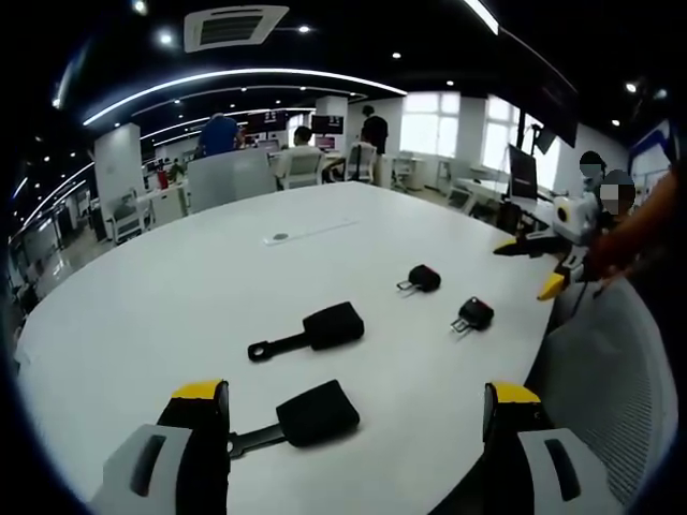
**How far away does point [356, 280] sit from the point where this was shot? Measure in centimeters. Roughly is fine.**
42 cm

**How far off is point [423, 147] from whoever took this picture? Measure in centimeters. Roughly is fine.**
438 cm

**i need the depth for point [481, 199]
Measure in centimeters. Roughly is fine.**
199 cm

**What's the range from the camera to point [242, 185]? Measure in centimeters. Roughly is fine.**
103 cm

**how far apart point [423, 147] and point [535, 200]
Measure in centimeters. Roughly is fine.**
444 cm

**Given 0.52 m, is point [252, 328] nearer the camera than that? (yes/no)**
yes

